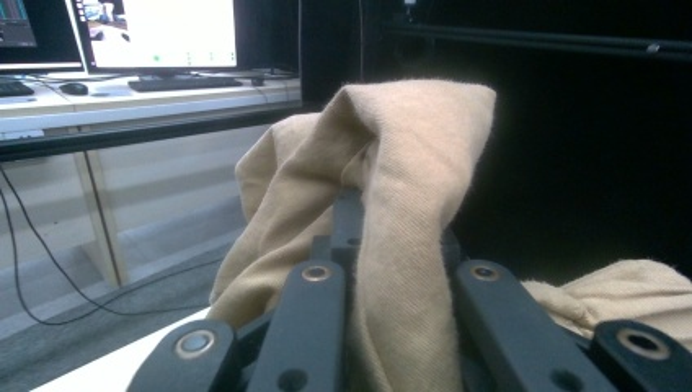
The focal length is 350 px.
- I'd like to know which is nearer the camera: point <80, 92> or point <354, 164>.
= point <354, 164>
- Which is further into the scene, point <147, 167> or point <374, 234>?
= point <147, 167>
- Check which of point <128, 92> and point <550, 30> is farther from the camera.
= point <128, 92>
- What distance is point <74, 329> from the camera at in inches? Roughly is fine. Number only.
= 47
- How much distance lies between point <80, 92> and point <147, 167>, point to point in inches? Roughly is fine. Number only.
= 12
